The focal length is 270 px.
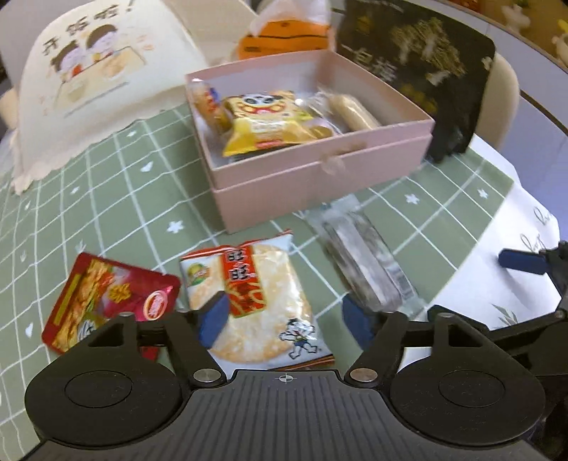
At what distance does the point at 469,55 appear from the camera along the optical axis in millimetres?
167

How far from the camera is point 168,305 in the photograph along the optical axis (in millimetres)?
167

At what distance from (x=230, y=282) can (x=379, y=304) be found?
105 mm

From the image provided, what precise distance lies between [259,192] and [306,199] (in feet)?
0.149

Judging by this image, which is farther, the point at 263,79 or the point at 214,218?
the point at 263,79

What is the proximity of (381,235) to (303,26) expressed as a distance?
0.357 meters

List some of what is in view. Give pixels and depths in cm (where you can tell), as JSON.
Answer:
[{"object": "box", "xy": [319, 177], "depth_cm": 19.9}, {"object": "black bag", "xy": [426, 71], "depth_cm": 22.3}, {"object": "clear packet", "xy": [365, 262]}]

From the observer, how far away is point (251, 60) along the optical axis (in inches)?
10.80

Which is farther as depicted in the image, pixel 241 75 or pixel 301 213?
pixel 241 75

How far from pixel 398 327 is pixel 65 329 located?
0.764 ft

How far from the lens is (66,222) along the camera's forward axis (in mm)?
225

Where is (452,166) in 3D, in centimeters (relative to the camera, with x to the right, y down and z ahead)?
(19.7, -7.9, 26.0)

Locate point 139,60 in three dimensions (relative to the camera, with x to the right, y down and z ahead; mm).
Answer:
(-215, -259, 287)

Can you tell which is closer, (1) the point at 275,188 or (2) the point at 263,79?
(1) the point at 275,188

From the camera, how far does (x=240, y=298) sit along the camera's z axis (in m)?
0.158

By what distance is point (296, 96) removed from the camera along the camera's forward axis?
0.333 metres

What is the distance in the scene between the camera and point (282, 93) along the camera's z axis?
10.67 inches

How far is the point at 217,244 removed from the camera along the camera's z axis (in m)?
0.206
